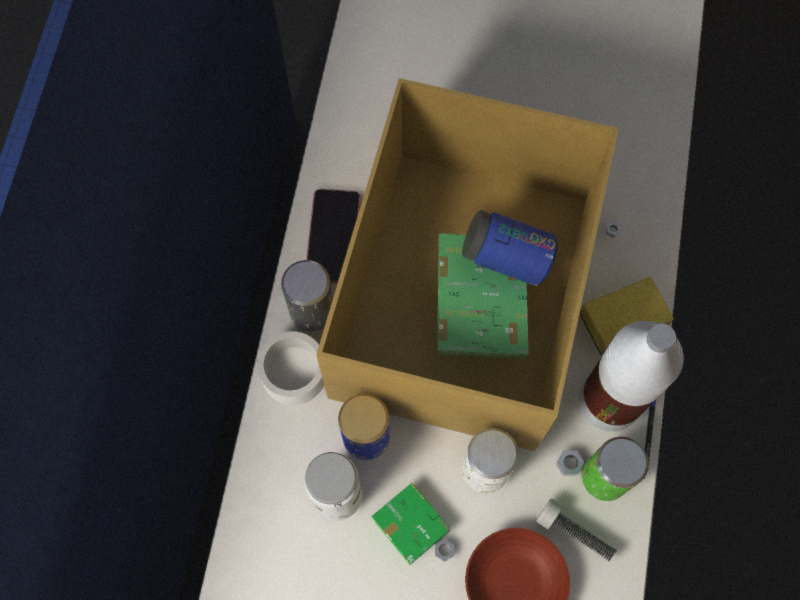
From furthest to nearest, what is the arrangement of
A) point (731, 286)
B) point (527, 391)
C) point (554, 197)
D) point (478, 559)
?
point (731, 286), point (554, 197), point (527, 391), point (478, 559)

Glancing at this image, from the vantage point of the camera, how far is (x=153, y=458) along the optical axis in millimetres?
1755

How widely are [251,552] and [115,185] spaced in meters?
0.521

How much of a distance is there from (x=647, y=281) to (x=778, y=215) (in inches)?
42.35

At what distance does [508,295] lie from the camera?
1.424m

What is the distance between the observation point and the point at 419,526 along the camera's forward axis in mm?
1389

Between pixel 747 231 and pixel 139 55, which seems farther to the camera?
pixel 747 231

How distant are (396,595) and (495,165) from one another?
0.632 metres

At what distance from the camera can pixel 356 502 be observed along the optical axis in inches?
53.58

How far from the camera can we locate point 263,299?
234.6cm

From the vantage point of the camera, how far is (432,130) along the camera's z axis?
4.901 ft

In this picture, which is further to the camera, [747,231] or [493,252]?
[747,231]

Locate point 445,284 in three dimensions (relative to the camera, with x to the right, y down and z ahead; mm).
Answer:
(62, -21, 1425)

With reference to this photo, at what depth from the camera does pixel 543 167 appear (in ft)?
4.960

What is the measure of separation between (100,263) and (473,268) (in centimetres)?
49.8

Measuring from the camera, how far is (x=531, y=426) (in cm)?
132.2

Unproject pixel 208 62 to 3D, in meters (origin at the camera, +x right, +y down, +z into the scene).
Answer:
(-0.309, -0.383, 1.676)

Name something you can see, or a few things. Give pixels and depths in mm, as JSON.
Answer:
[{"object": "can", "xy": [364, 426], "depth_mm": 1338}]
